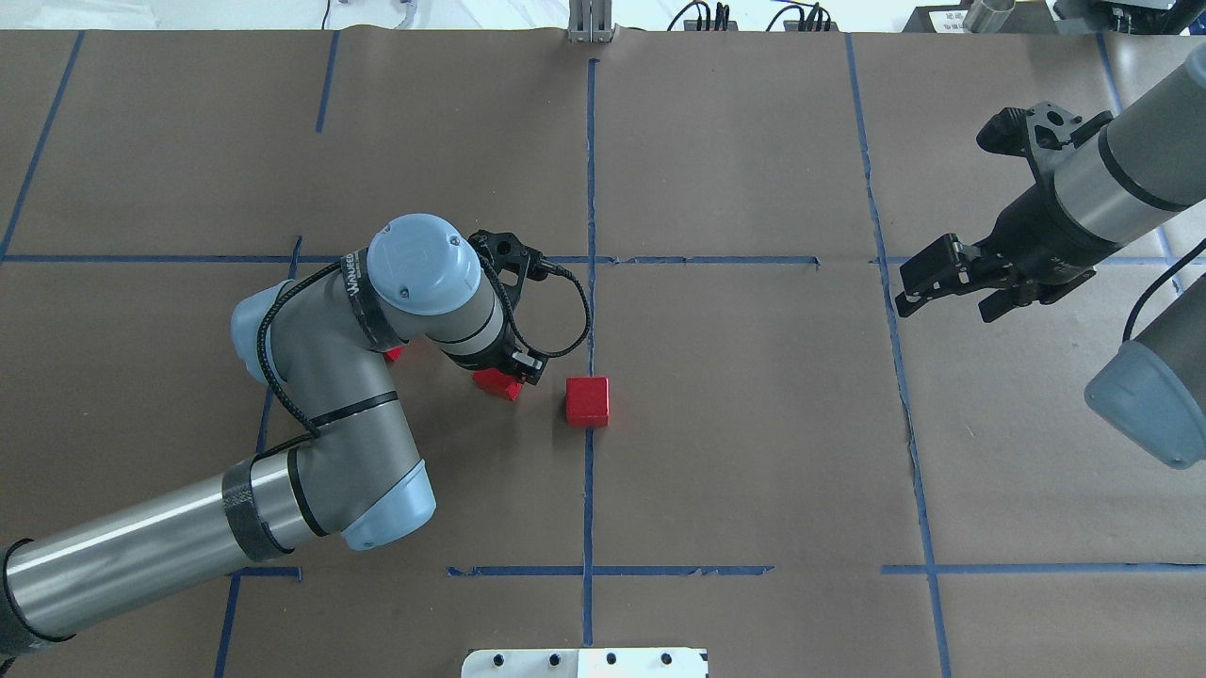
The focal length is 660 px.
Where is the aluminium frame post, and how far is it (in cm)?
(590, 21), 99.0 cm
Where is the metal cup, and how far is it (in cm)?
(985, 16), 107.6 cm
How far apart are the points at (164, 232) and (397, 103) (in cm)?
36.8
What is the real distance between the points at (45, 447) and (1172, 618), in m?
1.332
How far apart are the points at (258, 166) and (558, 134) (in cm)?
43.0
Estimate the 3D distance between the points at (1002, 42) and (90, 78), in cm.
140.6
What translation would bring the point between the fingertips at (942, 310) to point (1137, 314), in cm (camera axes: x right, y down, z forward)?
12.2, 0.7, -8.0
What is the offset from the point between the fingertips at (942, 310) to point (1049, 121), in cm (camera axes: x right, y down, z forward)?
2.1, -14.1, -12.0
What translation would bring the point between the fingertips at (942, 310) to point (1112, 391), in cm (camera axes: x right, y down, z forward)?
0.3, 6.1, -20.6
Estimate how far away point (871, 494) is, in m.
0.791
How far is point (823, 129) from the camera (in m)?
0.979
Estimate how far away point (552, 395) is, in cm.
82.8
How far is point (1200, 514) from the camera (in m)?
0.788
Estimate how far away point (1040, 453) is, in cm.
81.0
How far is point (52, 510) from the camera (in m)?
0.767
